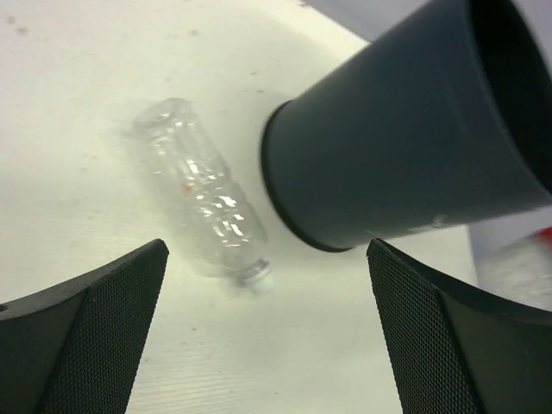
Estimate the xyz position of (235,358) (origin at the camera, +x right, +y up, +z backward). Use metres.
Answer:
(-0.048, -0.157, -0.353)

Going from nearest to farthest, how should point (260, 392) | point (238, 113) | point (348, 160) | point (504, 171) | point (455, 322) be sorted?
point (455, 322), point (504, 171), point (348, 160), point (260, 392), point (238, 113)

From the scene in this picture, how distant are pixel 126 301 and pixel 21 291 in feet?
0.710

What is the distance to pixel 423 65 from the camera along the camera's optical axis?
0.259 m

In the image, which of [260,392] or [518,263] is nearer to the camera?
[260,392]

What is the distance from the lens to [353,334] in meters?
0.460

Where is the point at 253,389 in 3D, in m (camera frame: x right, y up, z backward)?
(-0.030, -0.192, -0.356)

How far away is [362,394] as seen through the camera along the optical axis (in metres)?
0.445

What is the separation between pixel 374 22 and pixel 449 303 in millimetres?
702

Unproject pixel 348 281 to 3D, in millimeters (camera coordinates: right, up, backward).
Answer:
(94, -102, -477)

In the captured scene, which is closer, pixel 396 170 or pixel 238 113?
pixel 396 170

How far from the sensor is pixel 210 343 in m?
0.341

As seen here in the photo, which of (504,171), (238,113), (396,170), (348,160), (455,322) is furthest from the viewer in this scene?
(238,113)

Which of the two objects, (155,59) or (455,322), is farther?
(155,59)

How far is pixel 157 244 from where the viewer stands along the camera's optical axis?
0.141 m

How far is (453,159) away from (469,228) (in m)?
0.573

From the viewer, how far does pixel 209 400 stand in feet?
1.074

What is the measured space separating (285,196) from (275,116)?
0.117m

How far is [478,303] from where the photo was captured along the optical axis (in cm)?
7.8

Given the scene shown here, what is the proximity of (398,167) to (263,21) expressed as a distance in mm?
341

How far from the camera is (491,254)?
2.346ft

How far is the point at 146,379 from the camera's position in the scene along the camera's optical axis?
29.9 centimetres
